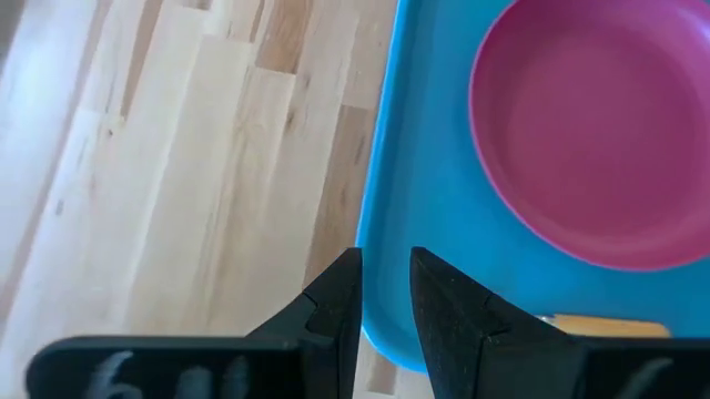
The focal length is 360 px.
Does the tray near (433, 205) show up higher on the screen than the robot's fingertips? Yes
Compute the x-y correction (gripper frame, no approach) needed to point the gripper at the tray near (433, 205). Right by 54 mm, down by 51 mm
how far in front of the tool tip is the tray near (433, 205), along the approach 190 mm
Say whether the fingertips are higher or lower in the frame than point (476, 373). Higher
